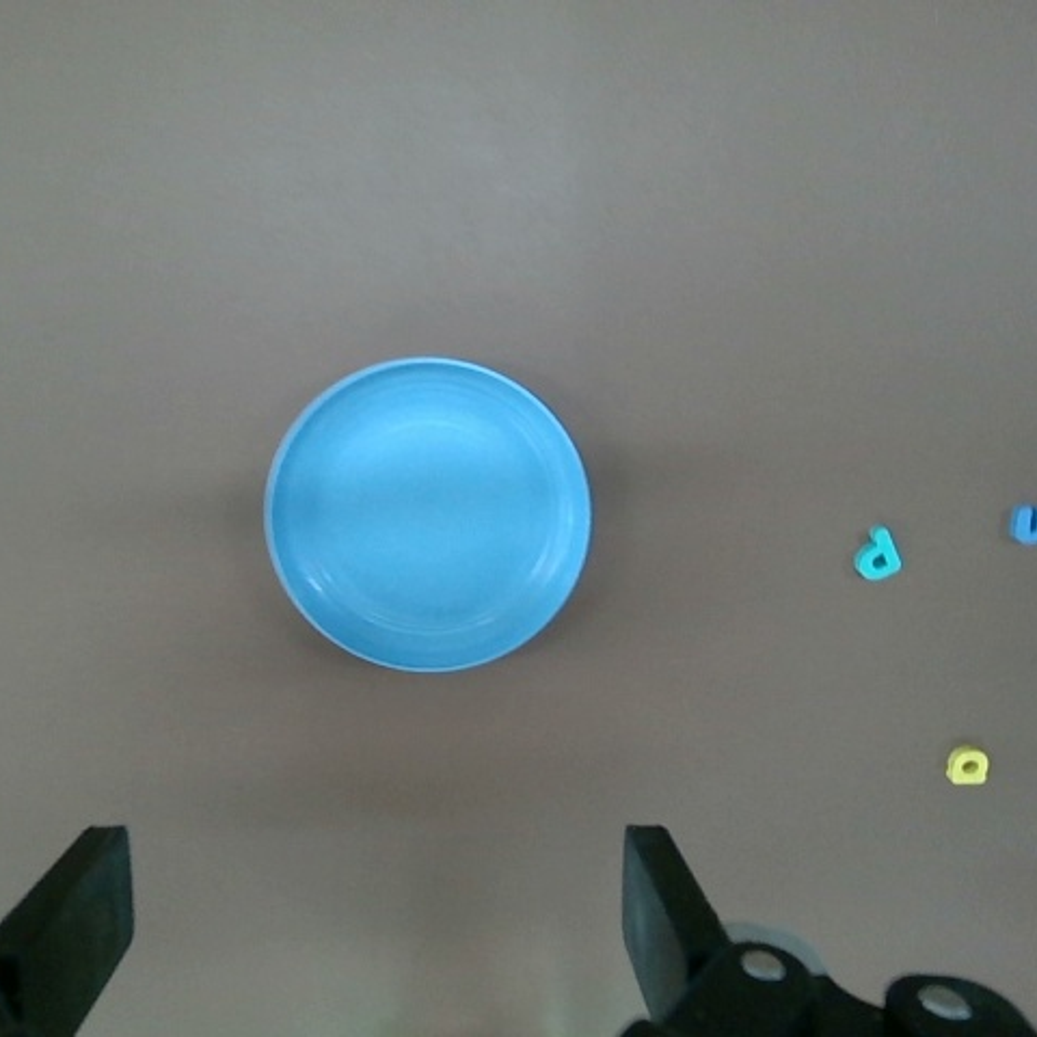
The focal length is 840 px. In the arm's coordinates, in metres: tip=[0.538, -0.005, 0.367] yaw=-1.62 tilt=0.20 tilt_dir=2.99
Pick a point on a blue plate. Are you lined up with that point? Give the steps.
Blue plate: pixel (428, 487)
Going straight down, the gripper lands at: (426, 458)
Gap right in the image ≈ 0.001 m
Gap up in the image ≈ -0.018 m
Image right, in the arm's axes = (cos(yaw), sin(yaw)) = (cos(-1.62), sin(-1.62)) = (-0.049, -0.999)
Image up, in the arm's axes = (-sin(yaw), cos(yaw)) = (0.999, -0.049)
Move = gap right · image right + gap up · image up = 0.001 · (-0.049, -0.999) + (-0.018) · (0.999, -0.049) = (-0.018, 0.000) m
Goal = tip + move = (0.538, -0.005) + (-0.018, 0.000) = (0.520, -0.005) m
Distance to move = √((-0.018)² + 0.000²) = 0.018 m
Lined up (within 0.02 m)? 0.018 < 0.02, so yes
